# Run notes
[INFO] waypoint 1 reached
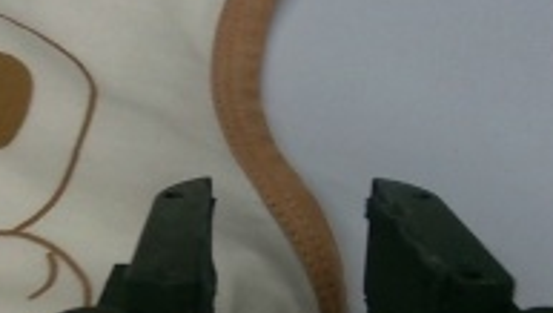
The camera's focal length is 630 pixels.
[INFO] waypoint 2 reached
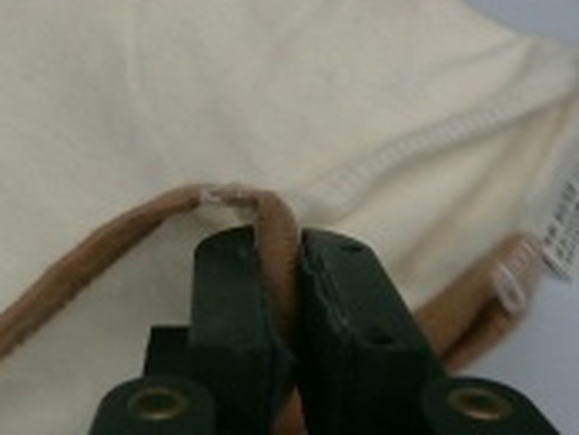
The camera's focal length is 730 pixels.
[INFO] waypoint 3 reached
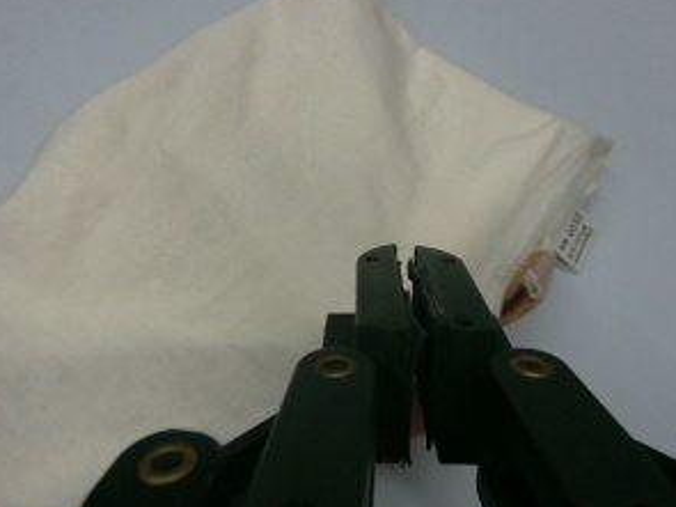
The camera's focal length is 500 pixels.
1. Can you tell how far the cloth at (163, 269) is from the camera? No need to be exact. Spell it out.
fifteen centimetres
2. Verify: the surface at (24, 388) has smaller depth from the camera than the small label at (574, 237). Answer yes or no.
yes
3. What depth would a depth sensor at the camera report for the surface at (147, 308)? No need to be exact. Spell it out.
fifteen centimetres
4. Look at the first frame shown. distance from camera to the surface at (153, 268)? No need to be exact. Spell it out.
seven centimetres
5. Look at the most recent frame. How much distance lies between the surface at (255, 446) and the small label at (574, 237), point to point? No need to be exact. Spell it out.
fourteen centimetres
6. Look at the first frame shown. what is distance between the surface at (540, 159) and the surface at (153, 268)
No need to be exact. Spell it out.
eleven centimetres
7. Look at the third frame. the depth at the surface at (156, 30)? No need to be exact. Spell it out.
twenty centimetres
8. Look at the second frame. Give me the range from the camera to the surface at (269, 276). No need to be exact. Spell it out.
ten centimetres
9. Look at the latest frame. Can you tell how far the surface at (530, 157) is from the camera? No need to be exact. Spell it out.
eighteen centimetres
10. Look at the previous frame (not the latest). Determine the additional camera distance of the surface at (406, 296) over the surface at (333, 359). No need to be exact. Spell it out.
five centimetres
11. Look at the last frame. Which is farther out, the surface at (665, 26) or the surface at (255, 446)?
the surface at (665, 26)
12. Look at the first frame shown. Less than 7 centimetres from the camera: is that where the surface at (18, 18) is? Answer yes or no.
no
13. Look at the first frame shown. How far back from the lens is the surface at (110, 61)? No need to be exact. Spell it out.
fifteen centimetres
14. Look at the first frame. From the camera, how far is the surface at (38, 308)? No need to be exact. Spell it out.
ten centimetres
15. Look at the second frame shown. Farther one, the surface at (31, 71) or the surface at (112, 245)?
the surface at (31, 71)
